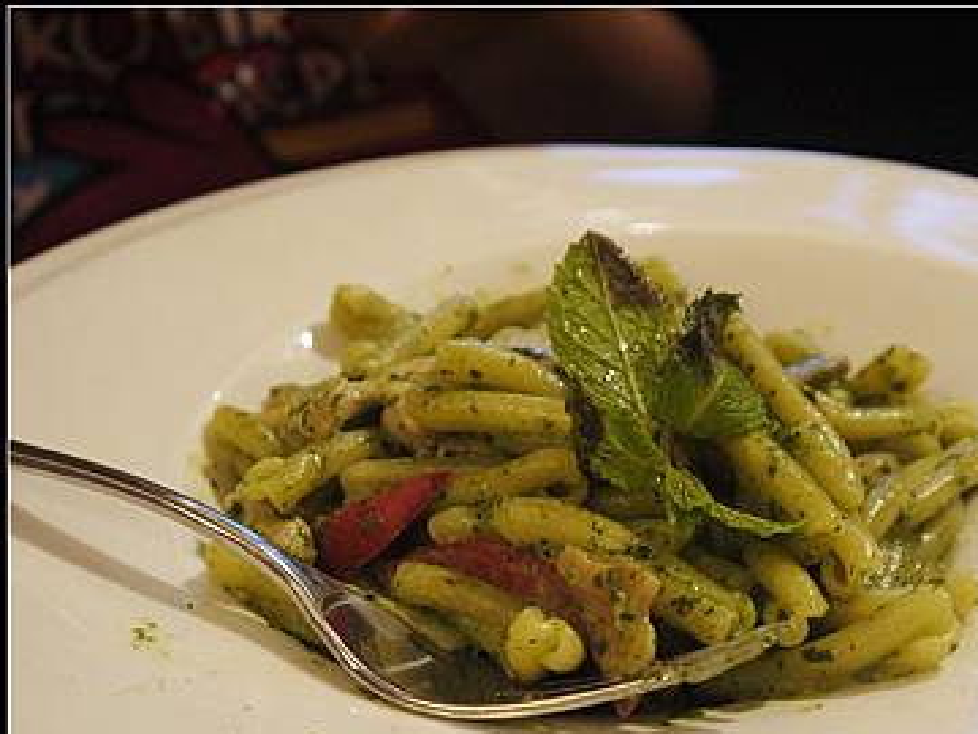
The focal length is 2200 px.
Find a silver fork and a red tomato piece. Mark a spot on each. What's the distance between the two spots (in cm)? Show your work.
Silver fork: at (384, 632), depth ~ 43.2 cm
Red tomato piece: at (503, 569), depth ~ 44.0 cm
Gap in the image plane ~ 2.6 cm
Depth gap = 44.0 - 43.2 = 0.8 cm
Straight-line distance = sqrt(gap in the image plane**2 + depth gap**2) = sqrt(2.6**2 + 0.8**2) = 2.7 cm
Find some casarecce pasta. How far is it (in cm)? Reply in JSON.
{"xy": [618, 485], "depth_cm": 43.4}
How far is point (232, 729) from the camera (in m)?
0.381
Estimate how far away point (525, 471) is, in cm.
44.8
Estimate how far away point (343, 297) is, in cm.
52.0
